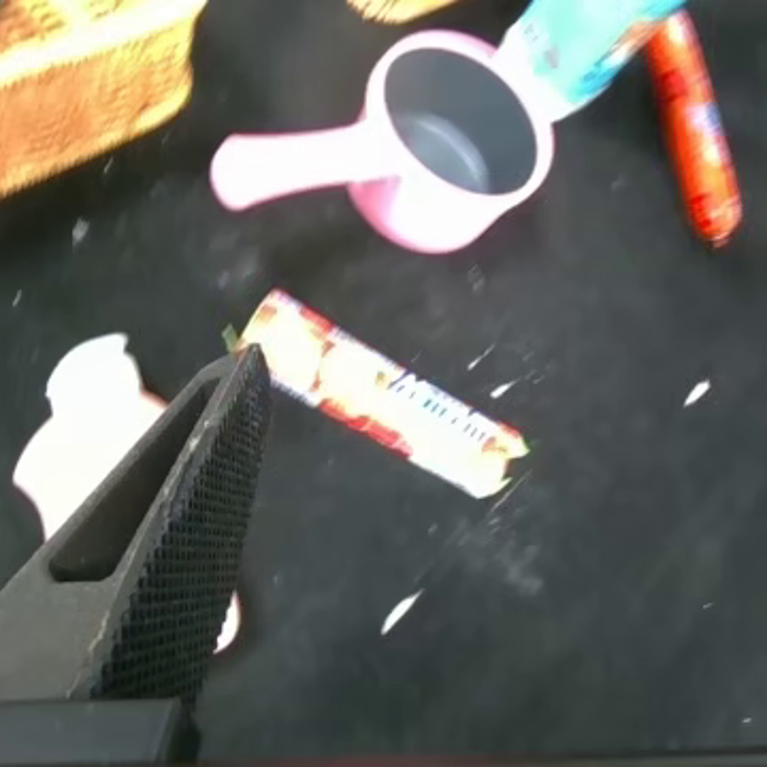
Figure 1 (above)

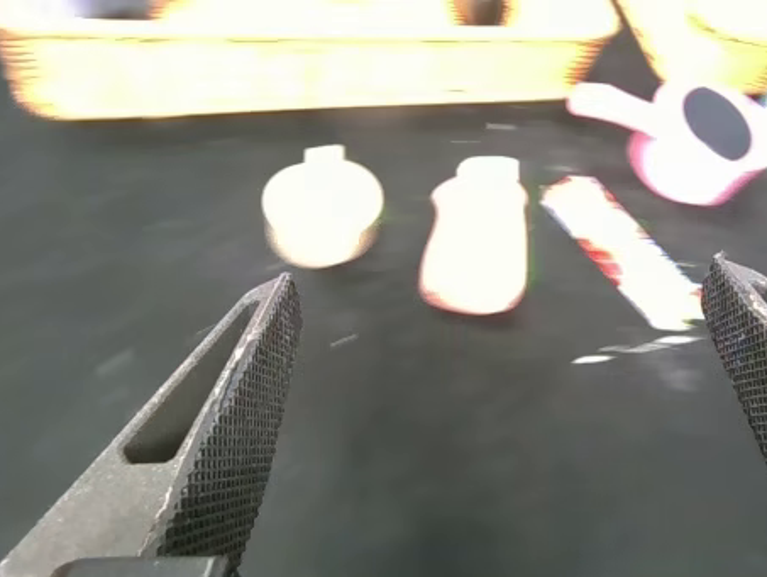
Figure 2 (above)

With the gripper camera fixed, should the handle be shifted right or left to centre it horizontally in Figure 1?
right

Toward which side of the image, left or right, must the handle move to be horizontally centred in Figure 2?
left

